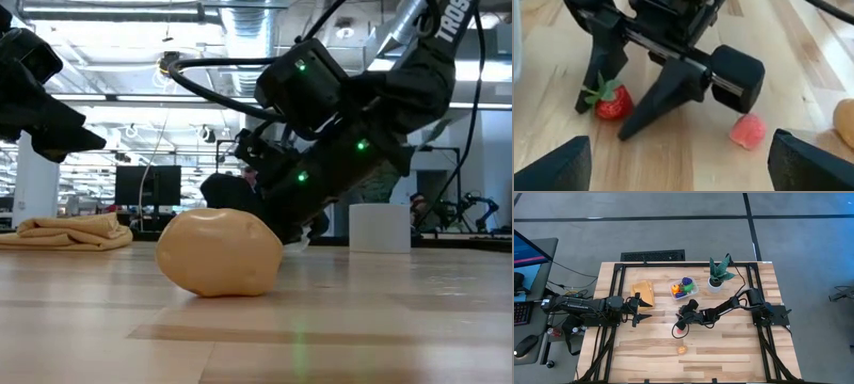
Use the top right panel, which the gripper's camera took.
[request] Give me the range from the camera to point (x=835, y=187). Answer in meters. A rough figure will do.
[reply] roughly 0.08 m
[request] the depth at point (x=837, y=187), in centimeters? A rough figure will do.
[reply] roughly 8 cm
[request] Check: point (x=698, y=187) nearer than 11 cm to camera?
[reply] no
